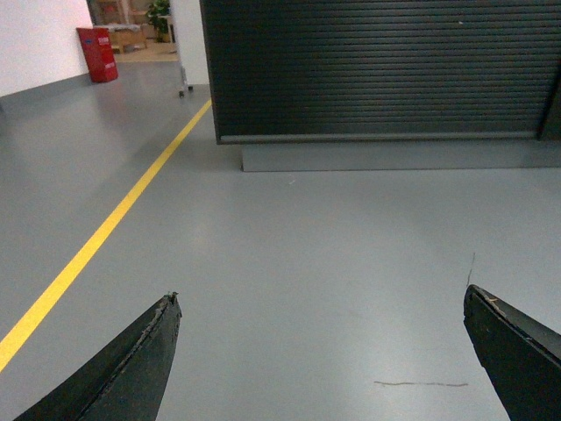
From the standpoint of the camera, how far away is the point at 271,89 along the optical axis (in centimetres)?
138.7

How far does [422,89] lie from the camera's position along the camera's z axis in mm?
1386

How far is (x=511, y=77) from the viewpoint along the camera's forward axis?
1362 millimetres

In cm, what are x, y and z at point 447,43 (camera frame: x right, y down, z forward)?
(59.5, -65.4, 130.5)

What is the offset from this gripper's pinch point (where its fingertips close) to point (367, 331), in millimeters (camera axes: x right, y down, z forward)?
(176, 243, 718)

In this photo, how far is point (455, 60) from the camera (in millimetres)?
1334

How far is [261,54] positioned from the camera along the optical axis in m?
1.325

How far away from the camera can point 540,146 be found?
1.548 meters

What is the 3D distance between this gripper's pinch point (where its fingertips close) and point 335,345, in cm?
74.3

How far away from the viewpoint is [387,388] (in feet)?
2.290

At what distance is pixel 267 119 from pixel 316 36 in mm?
360

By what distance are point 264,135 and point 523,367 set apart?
1.460 meters

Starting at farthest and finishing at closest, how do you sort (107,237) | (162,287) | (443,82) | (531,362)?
1. (443,82)
2. (107,237)
3. (162,287)
4. (531,362)

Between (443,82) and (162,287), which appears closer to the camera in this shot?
(162,287)

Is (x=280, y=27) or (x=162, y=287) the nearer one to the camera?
(x=162, y=287)

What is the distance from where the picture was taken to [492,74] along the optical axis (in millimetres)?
1357

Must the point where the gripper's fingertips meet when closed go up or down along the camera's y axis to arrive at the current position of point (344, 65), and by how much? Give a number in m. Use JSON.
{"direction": "up", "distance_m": 0.608}

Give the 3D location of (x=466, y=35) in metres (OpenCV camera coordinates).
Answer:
(0.661, -0.678, 1.292)

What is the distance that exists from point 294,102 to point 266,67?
16.8cm

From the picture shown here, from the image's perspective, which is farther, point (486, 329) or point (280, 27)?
point (280, 27)

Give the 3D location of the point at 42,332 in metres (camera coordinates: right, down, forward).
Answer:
(-0.588, 0.275, 0.835)

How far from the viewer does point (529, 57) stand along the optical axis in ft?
4.352

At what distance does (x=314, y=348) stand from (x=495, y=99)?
4.121 ft

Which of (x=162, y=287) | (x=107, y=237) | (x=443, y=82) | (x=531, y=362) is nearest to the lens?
(x=531, y=362)

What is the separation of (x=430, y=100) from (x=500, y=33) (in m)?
0.319

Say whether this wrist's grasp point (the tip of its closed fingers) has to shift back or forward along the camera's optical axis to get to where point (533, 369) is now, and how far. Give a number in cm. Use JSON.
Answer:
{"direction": "back", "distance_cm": 2.5}

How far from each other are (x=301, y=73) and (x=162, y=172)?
2.554 feet
